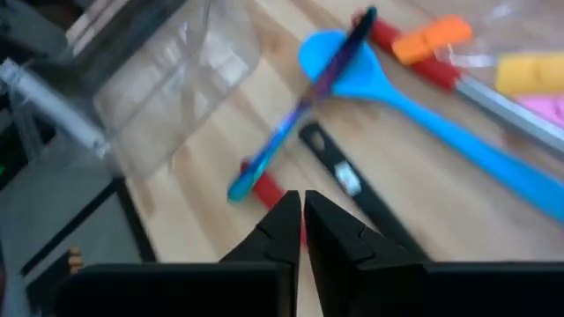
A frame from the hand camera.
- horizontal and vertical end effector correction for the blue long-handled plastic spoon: Right 11 centimeters, then up 1 centimeter
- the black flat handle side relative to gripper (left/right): Right
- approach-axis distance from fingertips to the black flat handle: 13 centimeters
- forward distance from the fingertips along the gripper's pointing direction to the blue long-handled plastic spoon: 14 centimeters
